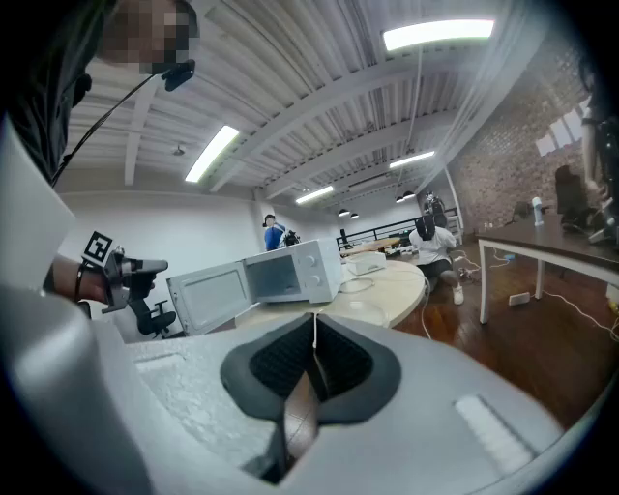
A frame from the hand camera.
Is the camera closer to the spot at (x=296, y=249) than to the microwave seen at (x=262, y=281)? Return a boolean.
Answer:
true
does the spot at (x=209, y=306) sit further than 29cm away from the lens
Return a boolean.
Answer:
true
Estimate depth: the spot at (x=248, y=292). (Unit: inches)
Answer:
25.4
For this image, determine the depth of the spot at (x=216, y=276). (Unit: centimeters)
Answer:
52.0
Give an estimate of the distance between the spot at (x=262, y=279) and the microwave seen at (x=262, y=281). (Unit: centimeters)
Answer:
1.0
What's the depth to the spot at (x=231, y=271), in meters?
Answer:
0.594
